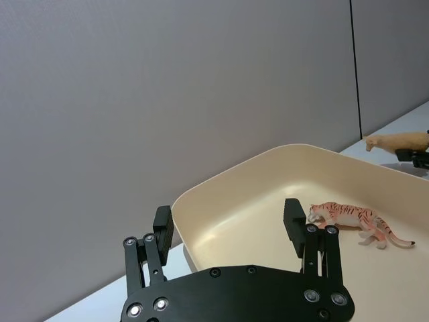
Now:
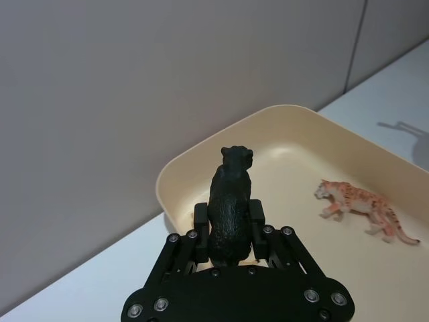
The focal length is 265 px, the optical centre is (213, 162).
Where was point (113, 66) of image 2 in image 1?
[129, 110]
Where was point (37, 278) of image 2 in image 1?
[63, 291]
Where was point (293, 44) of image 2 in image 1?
[281, 94]
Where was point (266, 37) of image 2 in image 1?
[252, 89]
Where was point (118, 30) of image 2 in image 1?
[132, 86]
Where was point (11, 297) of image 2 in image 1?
[40, 306]
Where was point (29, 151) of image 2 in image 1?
[68, 169]
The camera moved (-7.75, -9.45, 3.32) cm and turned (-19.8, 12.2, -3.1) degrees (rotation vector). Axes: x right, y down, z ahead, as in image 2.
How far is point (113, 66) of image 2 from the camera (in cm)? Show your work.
Match in image 1: (129, 110)
Lens distortion: small
Corrected for the turn = (129, 110) rotated by (19.8, -12.2, 3.1) degrees = (48, -17)
Disparity in y = -17 − 66 = -83 px
Pixels from centre = -17 − 162 = -179 px
Depth = (focal length × move down − pixels from centre × move ahead) / disparity = (265 × (-9.45) − (-179) × 3.32) / (-83) = (-2504.25 − (-594.28)) / (-83) = -1909.97 / (-83) = 23.0 cm
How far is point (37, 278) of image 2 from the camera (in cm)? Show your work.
Match in image 1: (63, 291)
Lens distortion: small
Corrected for the turn = (63, 291) rotated by (19.8, -12.2, 3.1) degrees = (-7, 191)
Disparity in y = 191 − 278 = -87 px
Pixels from centre = 191 − 162 = 29 px
Depth = (focal length × move down − pixels from centre × move ahead) / disparity = (265 × (-9.45) − 29 × 3.32) / (-87) = (-2504.25 − 96.28) / (-87) = -2600.53 / (-87) = 29.9 cm
